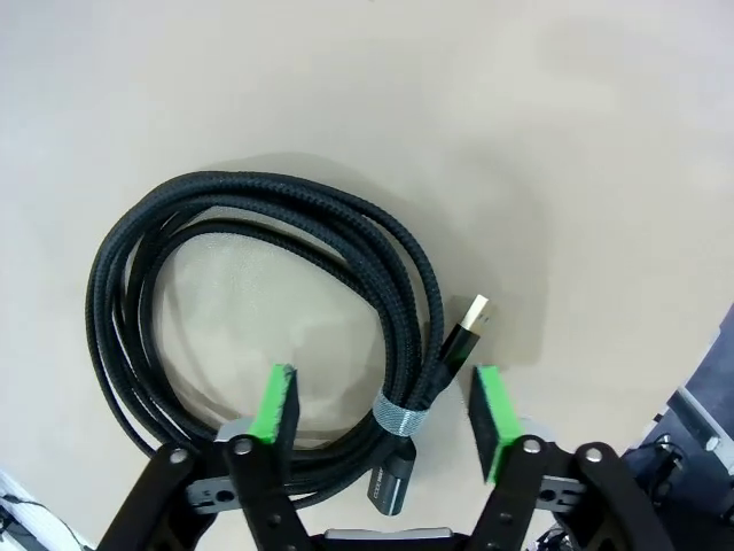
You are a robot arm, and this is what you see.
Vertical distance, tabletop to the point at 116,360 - 2.0cm
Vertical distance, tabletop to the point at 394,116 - 0.0cm
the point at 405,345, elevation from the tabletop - 1.5cm
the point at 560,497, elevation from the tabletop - 6.2cm
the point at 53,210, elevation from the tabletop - 0.0cm
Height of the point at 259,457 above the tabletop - 6.4cm
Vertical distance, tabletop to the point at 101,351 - 2.2cm
